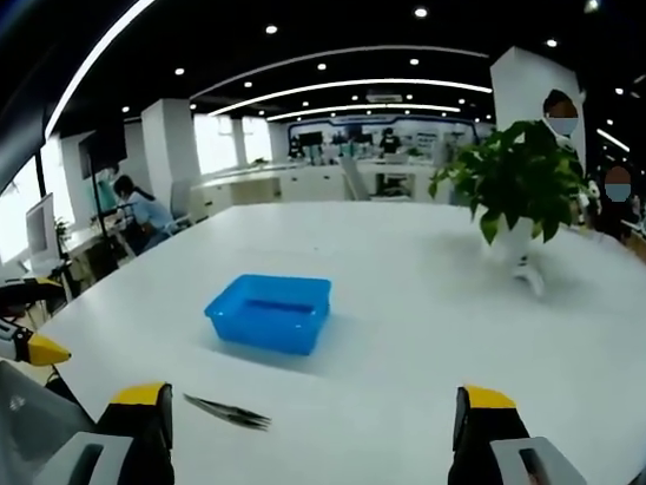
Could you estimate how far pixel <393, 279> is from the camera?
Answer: 48.3 centimeters
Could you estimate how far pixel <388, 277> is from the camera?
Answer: 48.8 centimeters
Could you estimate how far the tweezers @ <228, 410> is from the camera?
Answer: 22.7 centimeters
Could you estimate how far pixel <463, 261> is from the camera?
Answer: 52.7 centimeters
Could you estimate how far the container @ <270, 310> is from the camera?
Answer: 40.8 centimeters
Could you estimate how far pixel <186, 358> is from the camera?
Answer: 30.5 centimeters
